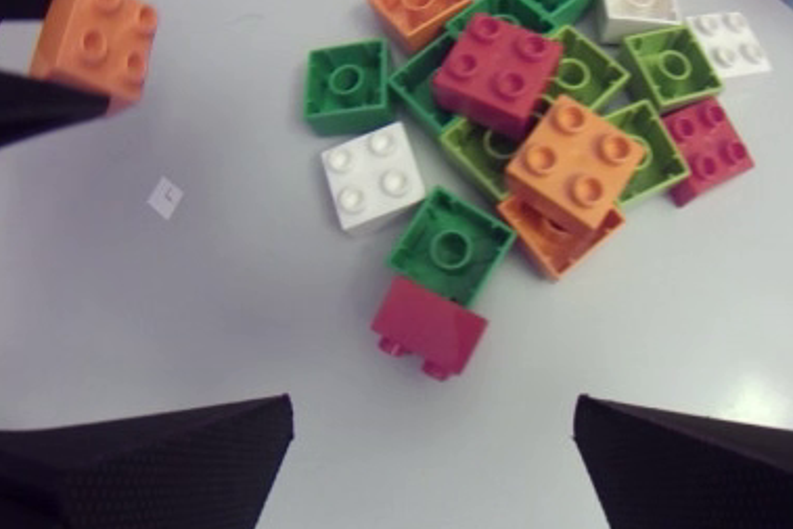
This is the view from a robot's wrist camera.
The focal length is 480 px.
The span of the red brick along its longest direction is 3.1cm.
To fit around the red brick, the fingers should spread 2.0cm.
